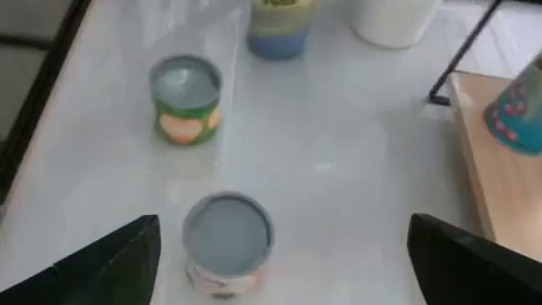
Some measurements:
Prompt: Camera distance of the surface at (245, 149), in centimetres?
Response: 39.3 cm.

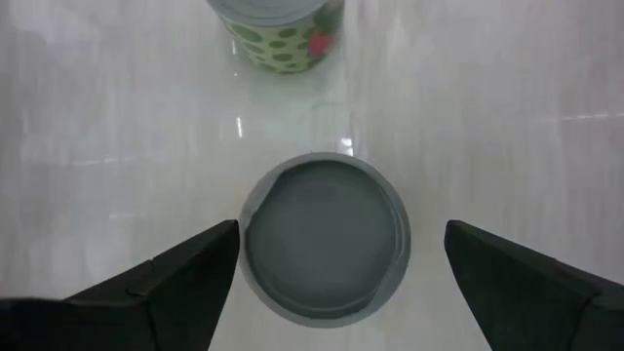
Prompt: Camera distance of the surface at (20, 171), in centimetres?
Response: 17.5 cm.

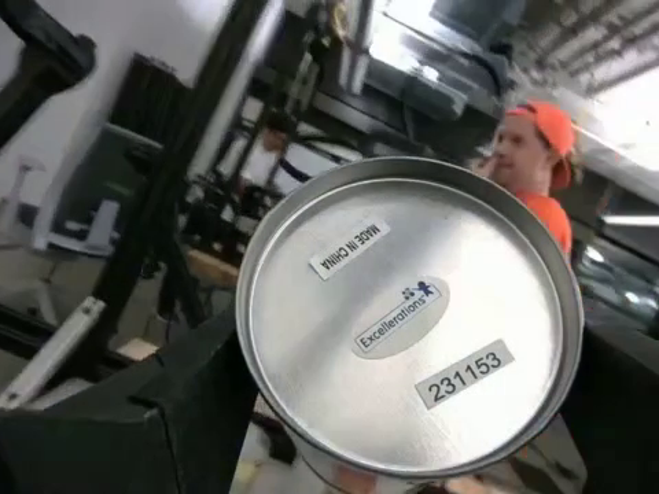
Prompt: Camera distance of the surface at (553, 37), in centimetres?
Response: 318.0 cm.

